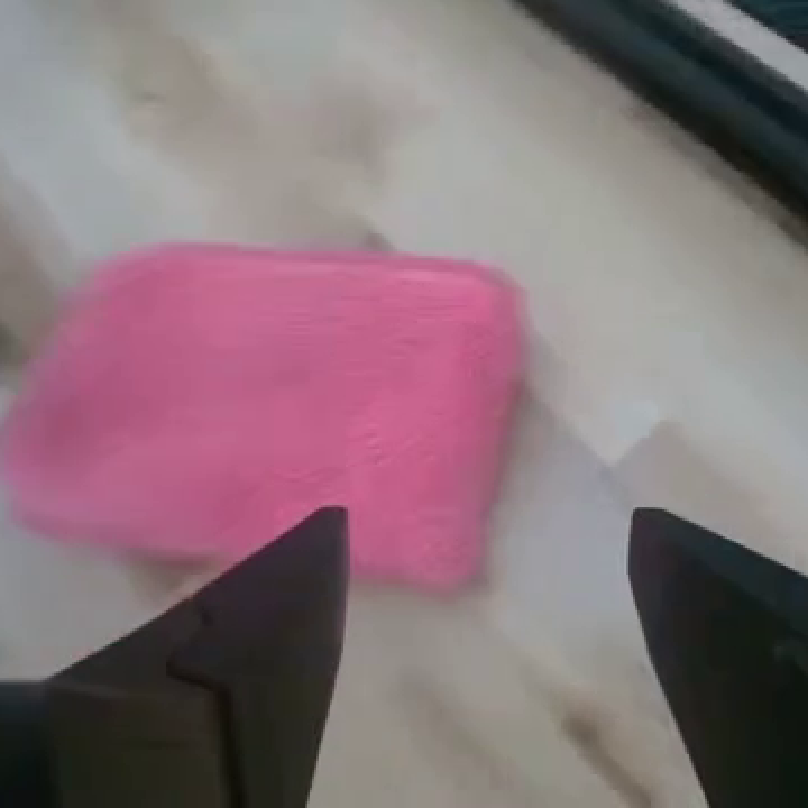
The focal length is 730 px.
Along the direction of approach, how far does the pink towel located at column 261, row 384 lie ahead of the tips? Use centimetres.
10.2 cm.
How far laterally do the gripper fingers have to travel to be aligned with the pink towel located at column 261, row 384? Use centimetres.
5.5 cm to the left.
